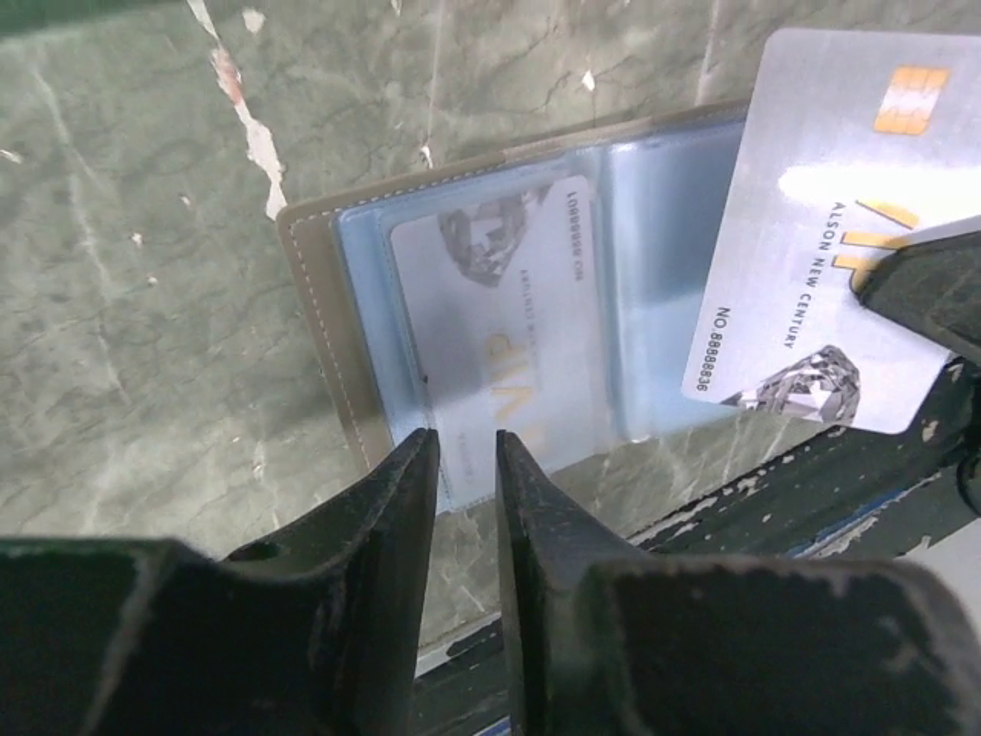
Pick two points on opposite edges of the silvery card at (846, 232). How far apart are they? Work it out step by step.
Actual size ≈ 8.2 cm
Edges: (803, 418), (894, 33)
Apparent size = √((894 − 803)² + (418 − 33)²) = 396 px
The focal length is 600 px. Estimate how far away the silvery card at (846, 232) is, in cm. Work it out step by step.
Distance from the camera = focal length × actual size / apparent size = 600 × 8.2 / 396 = 12.4 cm
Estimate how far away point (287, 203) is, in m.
0.139
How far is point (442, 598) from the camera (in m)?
0.209
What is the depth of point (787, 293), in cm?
13.3
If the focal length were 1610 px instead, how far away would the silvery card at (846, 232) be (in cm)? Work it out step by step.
Distance from the camera = focal length × actual size / apparent size = 1610 × 8.2 / 396 = 33.3 cm
